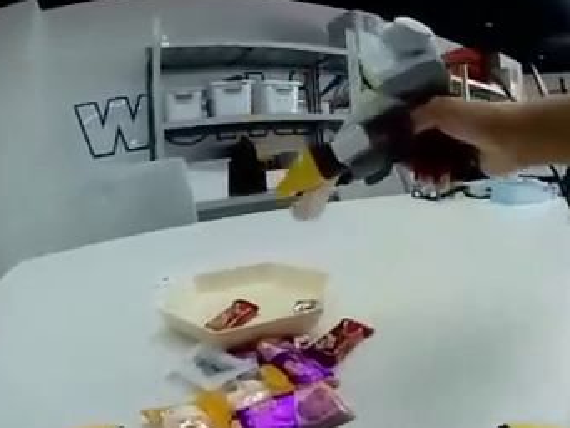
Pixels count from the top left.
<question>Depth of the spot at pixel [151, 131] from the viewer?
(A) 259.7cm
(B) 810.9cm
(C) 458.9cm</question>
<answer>(A) 259.7cm</answer>
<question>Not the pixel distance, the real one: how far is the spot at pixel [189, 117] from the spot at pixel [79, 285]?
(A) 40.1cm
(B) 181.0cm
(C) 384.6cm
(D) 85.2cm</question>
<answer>(B) 181.0cm</answer>
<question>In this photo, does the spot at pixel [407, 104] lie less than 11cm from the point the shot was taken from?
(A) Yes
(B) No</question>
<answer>(B) No</answer>
